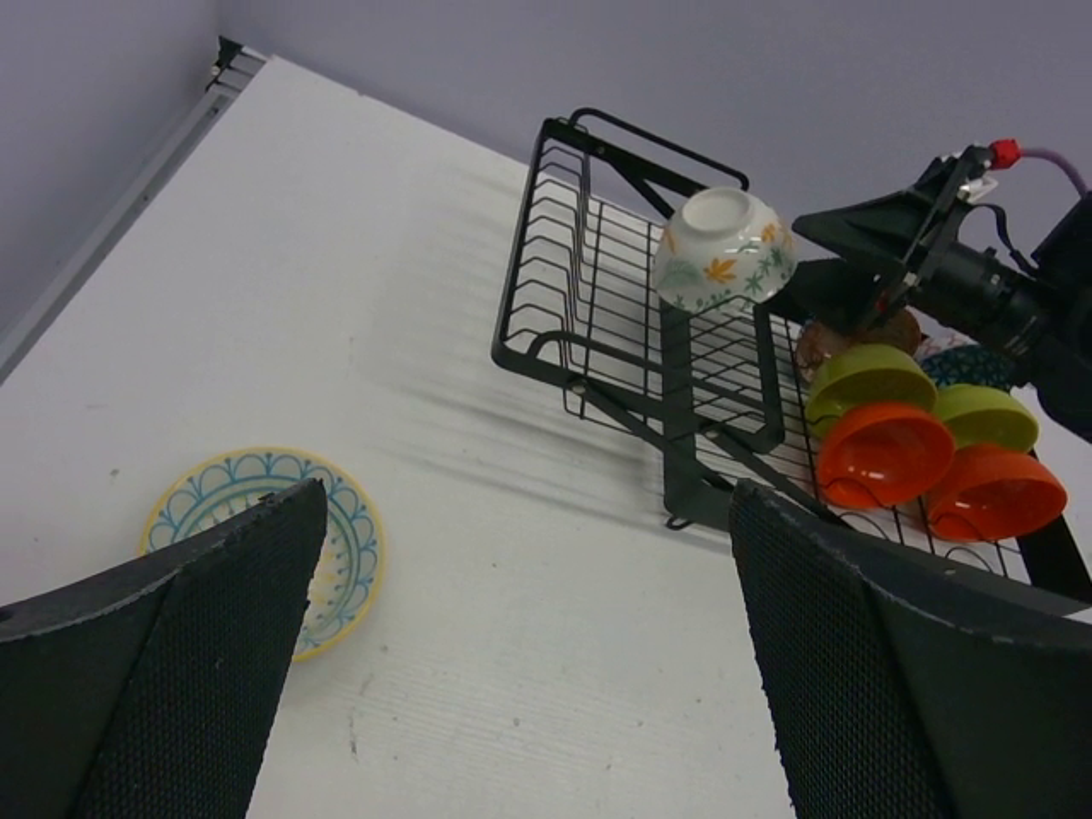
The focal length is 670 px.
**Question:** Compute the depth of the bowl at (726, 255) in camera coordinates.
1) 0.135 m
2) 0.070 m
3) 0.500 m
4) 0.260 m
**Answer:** 3) 0.500 m

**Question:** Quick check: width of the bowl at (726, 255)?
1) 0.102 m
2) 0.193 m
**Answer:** 1) 0.102 m

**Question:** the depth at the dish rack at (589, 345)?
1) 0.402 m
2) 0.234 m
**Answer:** 1) 0.402 m

